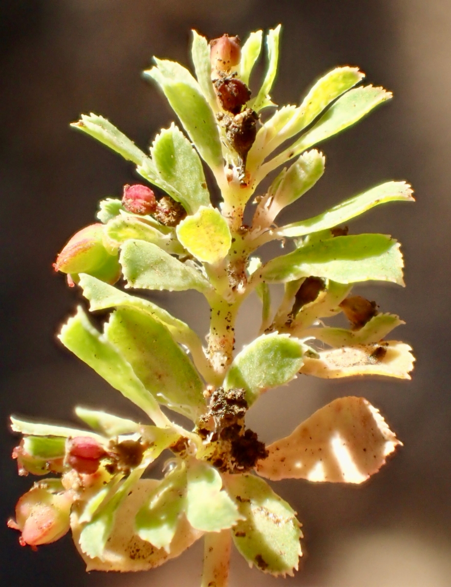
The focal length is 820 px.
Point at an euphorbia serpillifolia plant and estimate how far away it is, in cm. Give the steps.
Position in the image: (214, 372)
Edges: (157, 564), (276, 30)
Span in the image = sqrt((276 - 157)^2 + (564 - 30)^2) = 547 px
Real span ≈ 1.9 cm
Distance = focal length * real span / span in the image = 820 * 1.9 / 547 = 2.8 cm
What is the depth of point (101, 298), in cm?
2.6
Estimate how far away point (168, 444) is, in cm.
2.7
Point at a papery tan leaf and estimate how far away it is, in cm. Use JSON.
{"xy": [333, 445], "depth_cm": 3.0}
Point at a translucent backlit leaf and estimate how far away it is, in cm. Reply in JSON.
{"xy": [340, 260], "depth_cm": 2.8}
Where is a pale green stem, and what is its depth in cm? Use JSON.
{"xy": [222, 334], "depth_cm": 2.9}
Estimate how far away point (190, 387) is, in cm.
2.8
